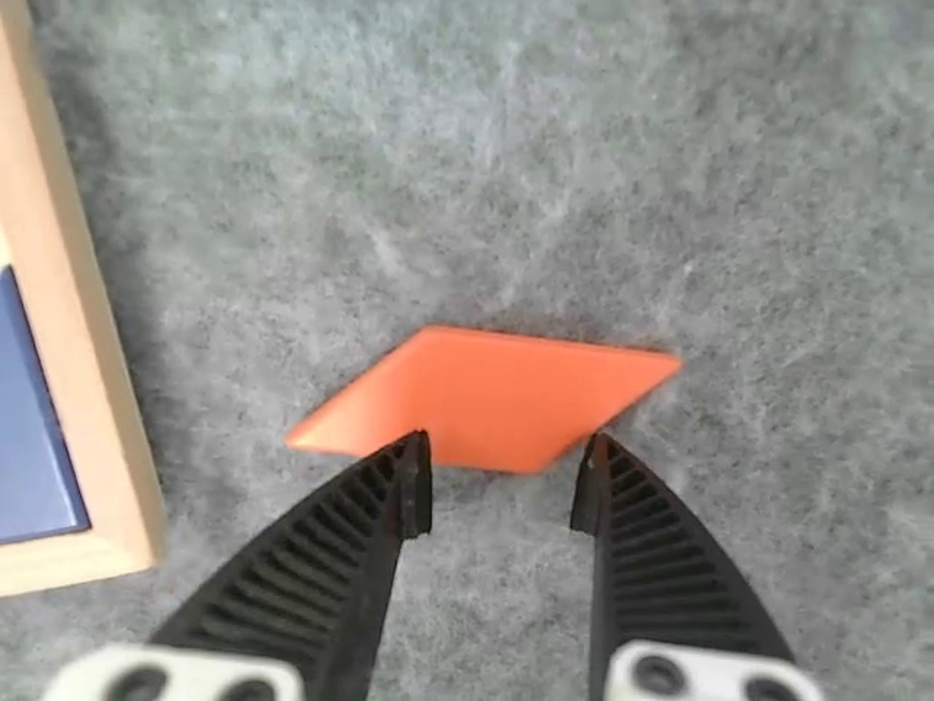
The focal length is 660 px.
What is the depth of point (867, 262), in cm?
12.9
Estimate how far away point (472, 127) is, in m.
0.123
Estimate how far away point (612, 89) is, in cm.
12.3
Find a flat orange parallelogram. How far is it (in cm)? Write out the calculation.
Location: (491, 396)
Endpoints: (476, 467), (490, 332)
Apparent span = sqrt((490 - 476)^2 + (467 - 332)^2) = 136 px
True span: about 2.7 cm
Depth = focal length * true span / apparent span = 660 * 2.7 / 136 = 13.1 cm
